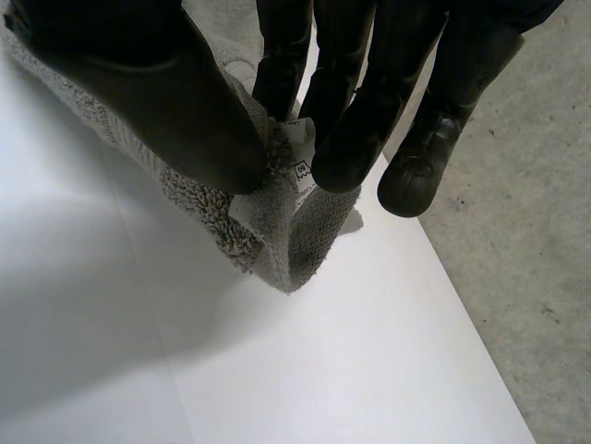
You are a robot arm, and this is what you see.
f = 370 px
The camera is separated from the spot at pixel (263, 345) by 0.229 m.
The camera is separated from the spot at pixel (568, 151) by 0.516 m.
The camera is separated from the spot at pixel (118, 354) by 0.162 m.
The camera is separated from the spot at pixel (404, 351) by 0.365 m.
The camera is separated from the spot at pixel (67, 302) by 0.157 m.
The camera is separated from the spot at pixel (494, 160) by 0.570 m.
